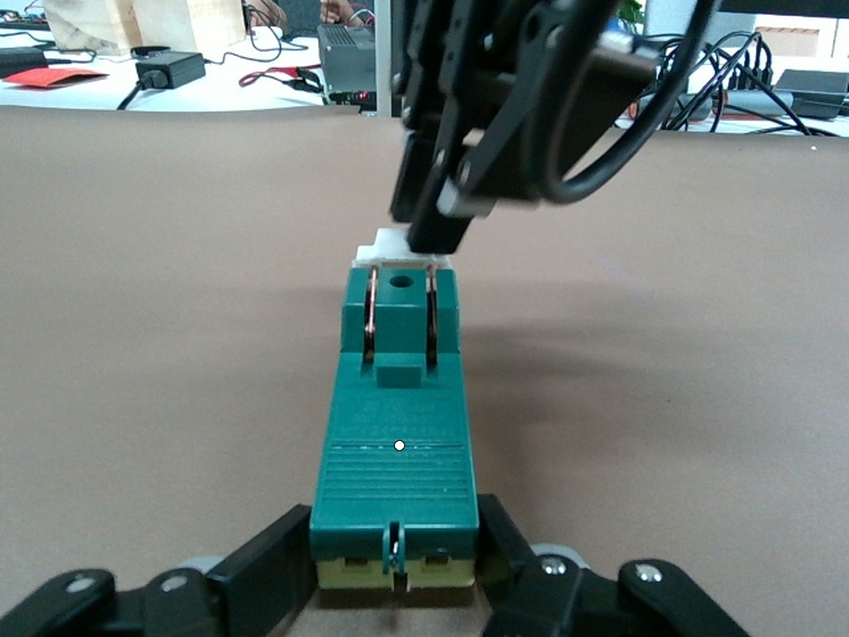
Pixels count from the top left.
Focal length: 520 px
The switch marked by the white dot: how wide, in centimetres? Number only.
4.1
